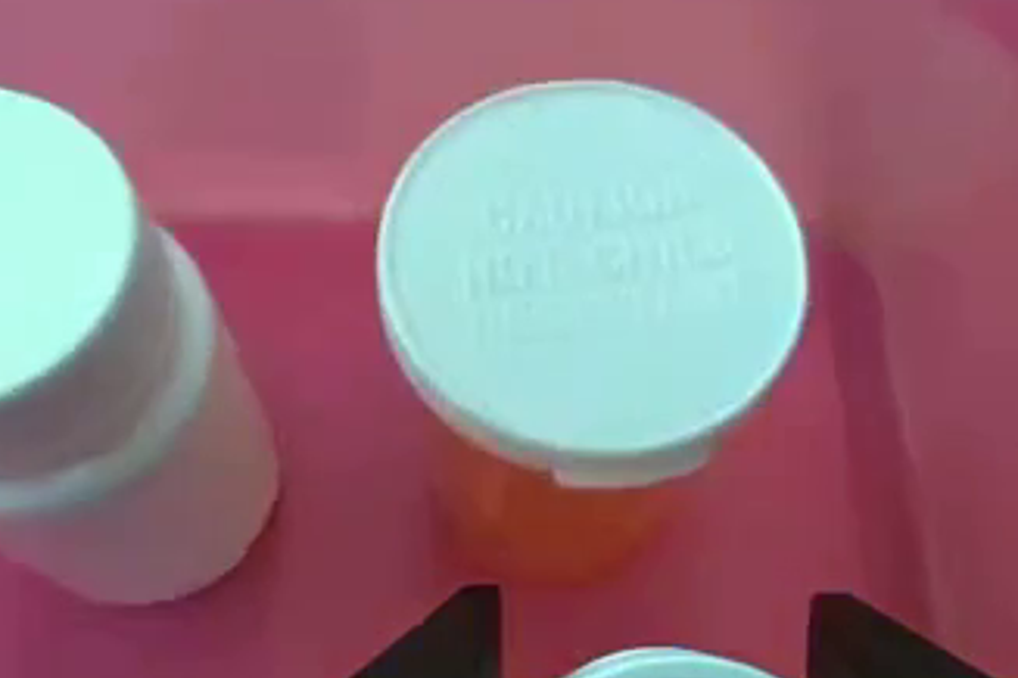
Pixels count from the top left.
Grasp planning: width of the white cap, in centimetres? Answer in JSON.
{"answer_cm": 4.2}
What distance separates the white pill bottle near column 14, row 309 from the white cap near column 589, row 275, in centimetres? Answer in JSON.
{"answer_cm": 5.2}
